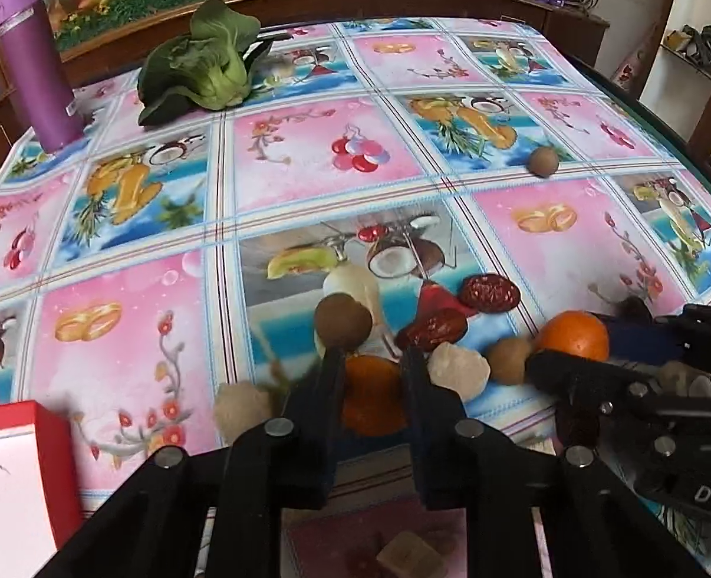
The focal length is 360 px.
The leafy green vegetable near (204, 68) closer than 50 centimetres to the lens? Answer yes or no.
yes

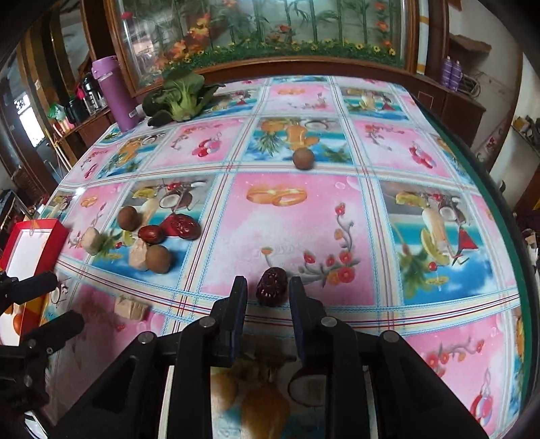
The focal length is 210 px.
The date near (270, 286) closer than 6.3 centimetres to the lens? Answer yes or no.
no

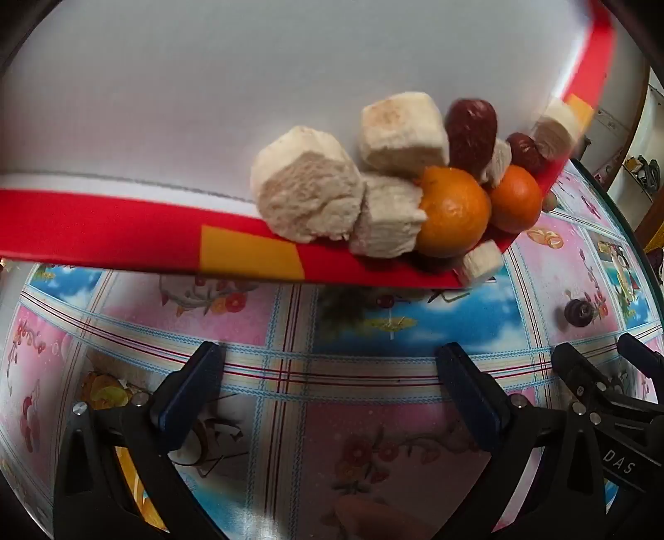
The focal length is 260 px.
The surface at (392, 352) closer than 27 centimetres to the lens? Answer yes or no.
yes

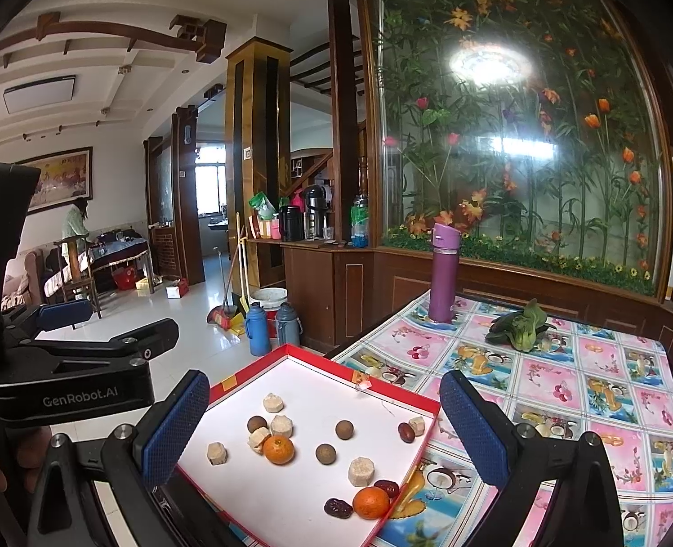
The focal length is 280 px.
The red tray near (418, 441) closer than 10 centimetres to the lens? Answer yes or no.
no

